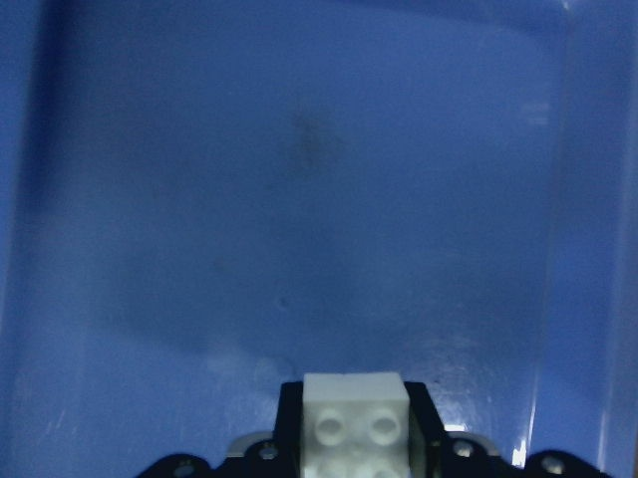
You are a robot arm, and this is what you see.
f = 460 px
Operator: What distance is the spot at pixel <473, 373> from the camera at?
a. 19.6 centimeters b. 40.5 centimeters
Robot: a. 19.6 centimeters
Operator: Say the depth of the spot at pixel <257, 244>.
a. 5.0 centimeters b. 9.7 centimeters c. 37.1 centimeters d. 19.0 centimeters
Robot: d. 19.0 centimeters
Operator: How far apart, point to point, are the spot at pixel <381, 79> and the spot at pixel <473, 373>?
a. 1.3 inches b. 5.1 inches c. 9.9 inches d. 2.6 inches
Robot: b. 5.1 inches
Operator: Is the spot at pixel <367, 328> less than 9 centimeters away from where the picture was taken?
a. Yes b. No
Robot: b. No
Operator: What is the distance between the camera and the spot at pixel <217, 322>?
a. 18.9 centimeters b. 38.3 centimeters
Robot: a. 18.9 centimeters
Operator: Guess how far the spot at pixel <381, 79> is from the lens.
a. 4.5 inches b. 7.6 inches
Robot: b. 7.6 inches
